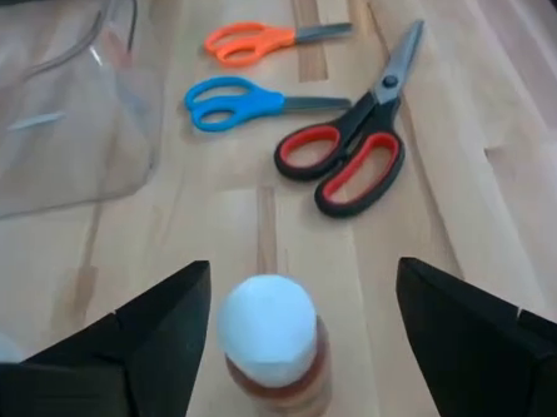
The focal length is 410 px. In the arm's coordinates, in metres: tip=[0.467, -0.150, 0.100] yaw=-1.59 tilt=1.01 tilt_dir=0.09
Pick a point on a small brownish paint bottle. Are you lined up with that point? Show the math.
Small brownish paint bottle: pixel (267, 334)
Spot straight below the gripper: (316, 291)
Gap right in the image ≈ -0.014 m
Gap up in the image ≈ -0.011 m
Image right, in the arm's axes = (cos(yaw), sin(yaw)) = (cos(-1.59), sin(-1.59)) = (-0.019, -1.000)
Image up, in the arm's axes = (-sin(yaw), cos(yaw)) = (1.000, -0.019)
Move = gap right × image right + gap up × image up = -0.014 × (-0.019, -1.000) + (-0.011) × (1.000, -0.019) = (-0.011, 0.014) m
Goal = tip + move = (0.467, -0.150) + (-0.011, 0.014) = (0.456, -0.136) m
Length of the move = √((-0.011)² + 0.014²) = 0.018 m
Lined up (within 0.02 m)? 0.018 < 0.02, so yes
